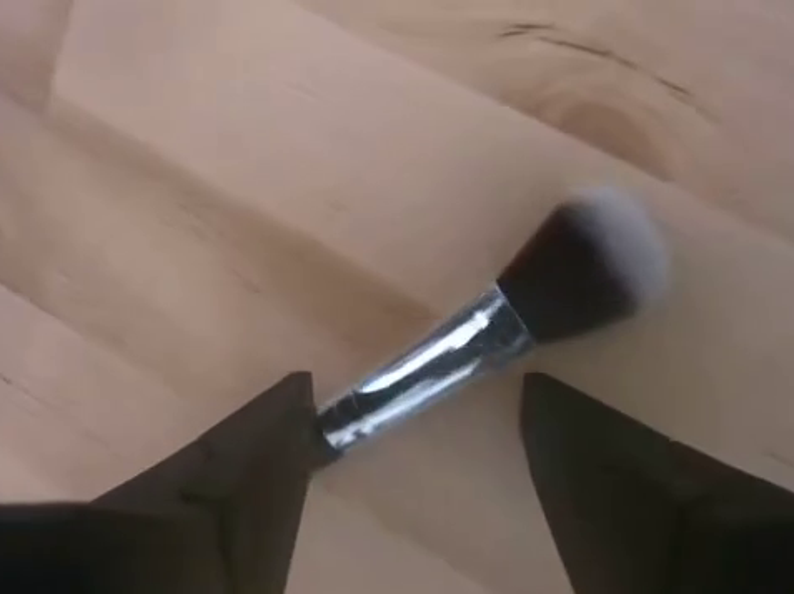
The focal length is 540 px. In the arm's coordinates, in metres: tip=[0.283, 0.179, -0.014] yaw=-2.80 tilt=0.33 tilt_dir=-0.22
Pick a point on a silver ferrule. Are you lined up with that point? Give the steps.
Silver ferrule: pixel (425, 368)
Where the gripper would land: (423, 394)
Offset right in the picture ~ 0.002 m
Offset up in the picture ~ 0.008 m
Picture right, in the arm's axes = (cos(yaw), sin(yaw)) = (cos(-2.80), sin(-2.80)) = (-0.942, -0.335)
Picture up, in the arm's axes = (-sin(yaw), cos(yaw)) = (0.335, -0.942)
Move = offset right * picture right + offset up * picture up = 0.002 * (-0.942, -0.335) + 0.008 * (0.335, -0.942) = (0.001, -0.008) m
Goal = tip + move = (0.283, 0.179) + (0.001, -0.008) = (0.284, 0.171) m
Distance to move = sqrt(0.001**2 + (-0.008)**2) = 0.008 m
Lined up (within 0.02 m)? 0.008 < 0.02, so yes
